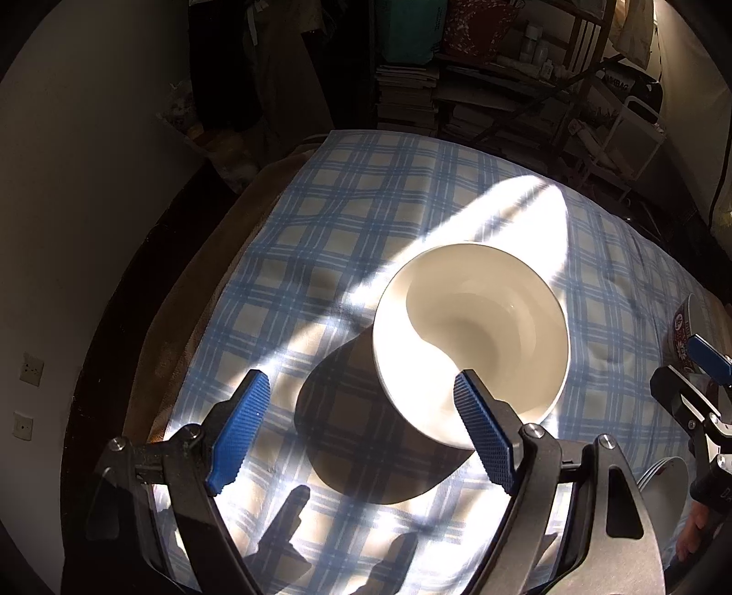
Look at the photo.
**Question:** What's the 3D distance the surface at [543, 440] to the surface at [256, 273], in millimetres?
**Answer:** Roughly 271mm in a straight line.

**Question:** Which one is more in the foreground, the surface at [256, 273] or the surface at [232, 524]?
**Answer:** The surface at [232, 524] is nearer.

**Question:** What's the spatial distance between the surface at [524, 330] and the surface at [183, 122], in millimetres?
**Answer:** It comes to 928mm.

